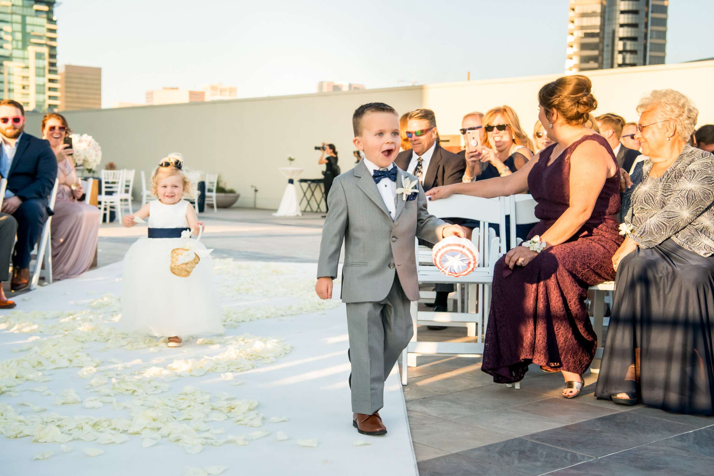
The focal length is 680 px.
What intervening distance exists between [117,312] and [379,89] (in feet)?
49.9

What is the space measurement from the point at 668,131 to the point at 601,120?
2.77 metres

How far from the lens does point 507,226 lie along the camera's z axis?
5504 millimetres

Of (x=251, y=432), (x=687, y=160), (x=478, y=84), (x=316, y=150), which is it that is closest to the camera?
(x=251, y=432)

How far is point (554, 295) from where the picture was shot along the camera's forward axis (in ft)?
11.6

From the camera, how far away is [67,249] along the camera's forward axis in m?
7.53

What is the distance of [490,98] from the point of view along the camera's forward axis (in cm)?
1748

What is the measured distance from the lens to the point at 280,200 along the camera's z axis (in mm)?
22422

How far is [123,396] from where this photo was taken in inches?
133

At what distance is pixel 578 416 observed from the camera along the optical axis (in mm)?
3238

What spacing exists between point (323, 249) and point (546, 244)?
1418mm

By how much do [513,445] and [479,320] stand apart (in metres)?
1.37

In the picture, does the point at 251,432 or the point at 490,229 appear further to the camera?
the point at 490,229

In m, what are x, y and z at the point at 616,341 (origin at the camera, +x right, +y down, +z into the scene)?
(1.35, 0.54, 3.50)

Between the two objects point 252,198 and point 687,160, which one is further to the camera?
point 252,198

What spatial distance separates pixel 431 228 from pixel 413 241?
0.42 ft

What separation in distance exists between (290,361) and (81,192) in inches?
189

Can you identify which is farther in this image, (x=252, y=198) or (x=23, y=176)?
(x=252, y=198)

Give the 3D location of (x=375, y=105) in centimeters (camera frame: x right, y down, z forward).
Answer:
(8, -56, 287)

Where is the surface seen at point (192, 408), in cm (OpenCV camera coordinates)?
(-76, 79, 313)

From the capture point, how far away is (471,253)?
2785mm

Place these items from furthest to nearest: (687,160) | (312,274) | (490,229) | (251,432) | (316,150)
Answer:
(316,150) > (312,274) > (490,229) > (687,160) > (251,432)

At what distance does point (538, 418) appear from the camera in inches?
126
